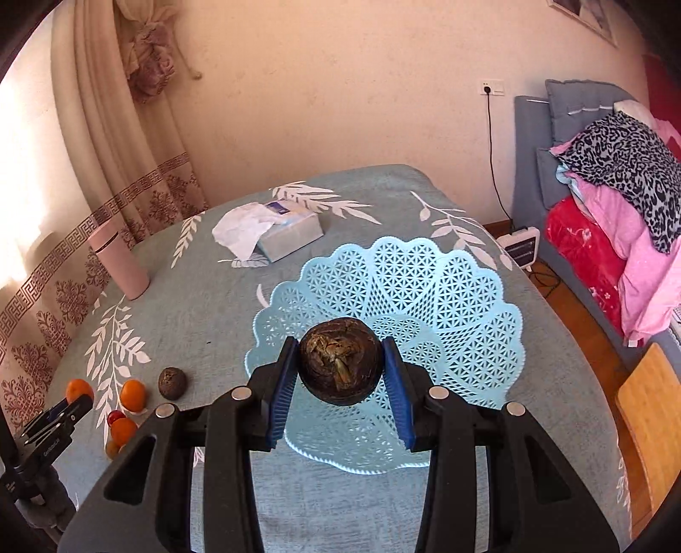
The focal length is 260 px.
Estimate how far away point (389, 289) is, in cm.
26.8
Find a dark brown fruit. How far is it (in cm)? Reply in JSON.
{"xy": [341, 354], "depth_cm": 10.7}
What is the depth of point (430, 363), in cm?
21.0
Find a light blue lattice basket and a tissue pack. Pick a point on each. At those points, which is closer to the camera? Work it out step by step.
Light blue lattice basket: at (447, 317), depth ~ 23.0 cm
Tissue pack: at (299, 229), depth ~ 37.1 cm
Comparison: 23.0 < 37.1
Answer: light blue lattice basket
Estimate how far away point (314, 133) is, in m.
1.038
